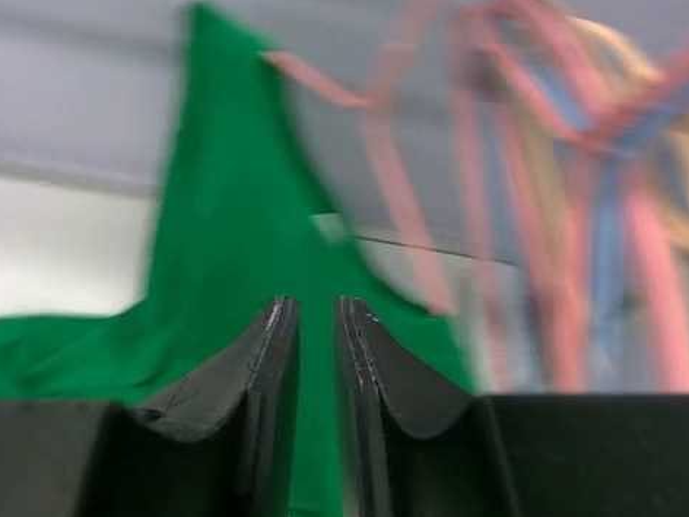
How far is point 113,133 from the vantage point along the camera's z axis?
675mm

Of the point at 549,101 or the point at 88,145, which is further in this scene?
the point at 88,145

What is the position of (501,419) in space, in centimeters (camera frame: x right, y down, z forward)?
(0.9, 0.9, 3.4)

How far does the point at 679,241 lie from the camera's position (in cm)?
26.6

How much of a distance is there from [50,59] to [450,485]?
0.672m

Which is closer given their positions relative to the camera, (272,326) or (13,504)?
(13,504)

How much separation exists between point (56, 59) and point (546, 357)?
1.843 feet

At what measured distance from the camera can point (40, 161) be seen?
0.722 metres

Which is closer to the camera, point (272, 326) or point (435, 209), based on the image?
point (272, 326)

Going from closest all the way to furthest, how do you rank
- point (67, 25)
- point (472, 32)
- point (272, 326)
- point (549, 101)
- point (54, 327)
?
point (272, 326) < point (549, 101) < point (472, 32) < point (67, 25) < point (54, 327)

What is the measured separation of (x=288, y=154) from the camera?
13.64 inches

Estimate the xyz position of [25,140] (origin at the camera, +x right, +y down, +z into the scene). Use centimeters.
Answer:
(-40.2, -14.8, 69.3)

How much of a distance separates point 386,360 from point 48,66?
0.635 m

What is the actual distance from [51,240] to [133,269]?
10.6 centimetres

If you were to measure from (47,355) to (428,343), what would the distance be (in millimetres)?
457

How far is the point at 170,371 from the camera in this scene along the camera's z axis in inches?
23.21

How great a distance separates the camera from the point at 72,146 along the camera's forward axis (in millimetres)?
699

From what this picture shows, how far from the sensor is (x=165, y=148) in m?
0.694

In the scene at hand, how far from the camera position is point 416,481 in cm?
5.0

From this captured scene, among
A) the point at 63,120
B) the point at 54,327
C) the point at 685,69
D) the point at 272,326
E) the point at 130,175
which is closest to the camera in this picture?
the point at 272,326

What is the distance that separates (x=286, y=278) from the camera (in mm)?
416

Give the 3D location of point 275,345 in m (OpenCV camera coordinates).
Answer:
(-0.013, 0.016, 0.104)

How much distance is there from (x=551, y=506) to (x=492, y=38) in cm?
43.7
